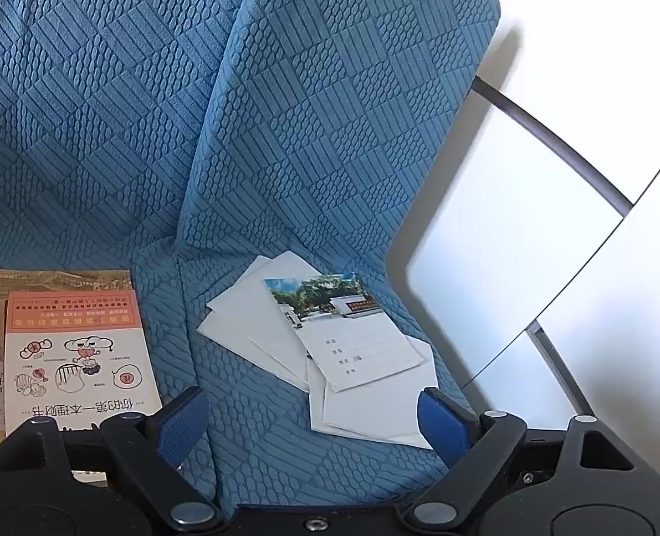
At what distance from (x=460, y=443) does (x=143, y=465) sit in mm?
80

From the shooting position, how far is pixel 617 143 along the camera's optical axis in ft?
1.464

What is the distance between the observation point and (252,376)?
1.454 feet

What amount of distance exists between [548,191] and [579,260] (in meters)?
0.113

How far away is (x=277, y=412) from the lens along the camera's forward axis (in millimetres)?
421

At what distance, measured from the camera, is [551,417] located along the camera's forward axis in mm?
522

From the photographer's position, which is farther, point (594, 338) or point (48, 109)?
point (594, 338)

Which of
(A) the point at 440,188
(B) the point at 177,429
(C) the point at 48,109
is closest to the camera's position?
(B) the point at 177,429

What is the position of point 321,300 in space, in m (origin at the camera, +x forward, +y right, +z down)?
(0.578, -0.012, 0.045)

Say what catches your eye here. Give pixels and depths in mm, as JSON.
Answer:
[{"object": "seat", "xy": [235, 443], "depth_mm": 371}]

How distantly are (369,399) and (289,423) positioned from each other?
0.112 m

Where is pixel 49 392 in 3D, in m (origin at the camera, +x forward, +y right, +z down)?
(0.284, -0.242, 0.104)

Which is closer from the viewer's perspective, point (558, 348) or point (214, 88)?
point (214, 88)

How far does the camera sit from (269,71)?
0.435 meters

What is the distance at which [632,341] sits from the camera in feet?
1.403

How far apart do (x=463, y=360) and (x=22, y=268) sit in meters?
0.677

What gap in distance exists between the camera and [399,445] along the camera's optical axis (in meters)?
0.446

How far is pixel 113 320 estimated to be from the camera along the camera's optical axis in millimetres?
374
